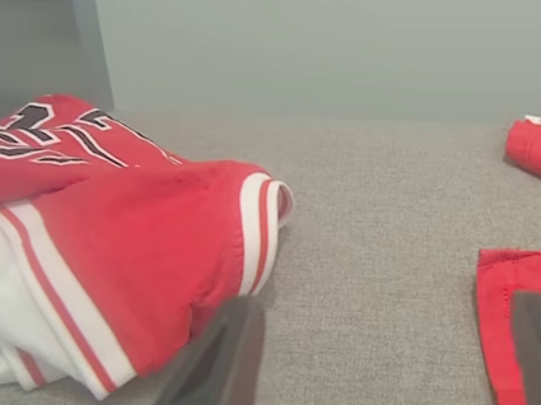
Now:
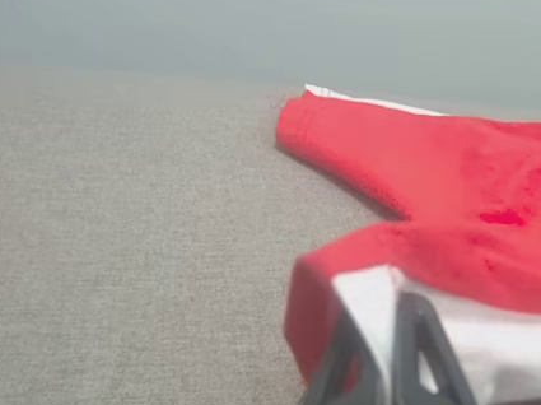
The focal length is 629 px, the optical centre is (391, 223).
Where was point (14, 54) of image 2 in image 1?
[270, 106]
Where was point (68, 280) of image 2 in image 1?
[376, 292]
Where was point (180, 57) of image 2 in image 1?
[405, 103]
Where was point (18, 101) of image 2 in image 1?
[306, 146]
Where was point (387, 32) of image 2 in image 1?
out of view
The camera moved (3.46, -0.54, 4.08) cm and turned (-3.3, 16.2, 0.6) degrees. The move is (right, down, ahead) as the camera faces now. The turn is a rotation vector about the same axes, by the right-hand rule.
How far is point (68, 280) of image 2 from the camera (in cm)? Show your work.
Same point in image 1: (376, 292)
Lens distortion: small
Corrected for the turn = (376, 292) rotated by (3.3, -16.2, -0.6) degrees = (193, 259)
Shift in x = 193 - 68 = 125 px
Pixels from centre = 193 - 391 = -198 px
Depth = (focal length * move right - pixels from centre * move ahead) / shift = (629 * 3.46 - (-198) * 4.08) / 125 = (2176.34 - (-807.84)) / 125 = 2984.18 / 125 = 23.9 cm
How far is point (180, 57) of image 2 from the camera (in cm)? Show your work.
Same point in image 1: (405, 103)
Lens distortion: small
Corrected for the turn = (405, 103) rotated by (3.3, -16.2, -0.6) degrees = (221, 61)
Shift in x = 221 - 180 = 41 px
Pixels from centre = 221 - 391 = -170 px
Depth = (focal length * move right - pixels from centre * move ahead) / shift = (629 * 3.46 - (-170) * 4.08) / 41 = (2176.34 - (-693.6)) / 41 = 2869.94 / 41 = 70.0 cm
